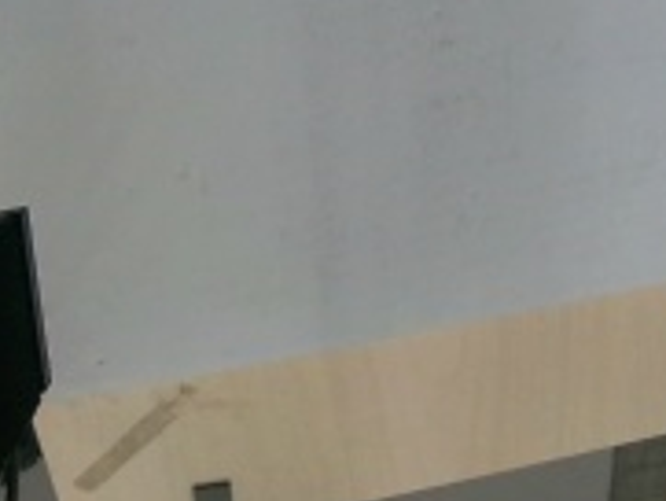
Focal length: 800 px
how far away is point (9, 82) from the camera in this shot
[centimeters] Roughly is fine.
~32 cm.
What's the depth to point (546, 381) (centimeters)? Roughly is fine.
~46 cm.
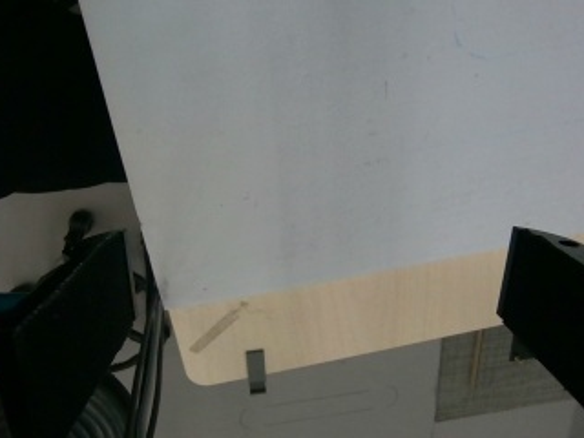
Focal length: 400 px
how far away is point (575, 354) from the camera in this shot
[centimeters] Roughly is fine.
~8 cm.
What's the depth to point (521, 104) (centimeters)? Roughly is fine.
~39 cm.
